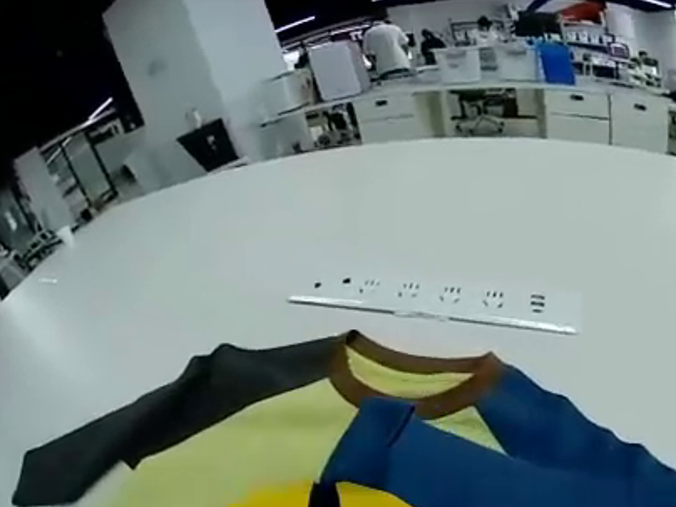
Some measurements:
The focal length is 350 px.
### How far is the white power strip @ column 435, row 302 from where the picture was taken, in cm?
~32.4 centimeters

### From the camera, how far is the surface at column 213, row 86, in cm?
~231.6 centimeters

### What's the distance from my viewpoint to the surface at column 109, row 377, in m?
~0.357 meters

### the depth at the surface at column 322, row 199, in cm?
~63.3 centimeters

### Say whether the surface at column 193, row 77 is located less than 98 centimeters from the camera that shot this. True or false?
false

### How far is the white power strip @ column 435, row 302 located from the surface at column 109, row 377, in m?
~0.398 meters

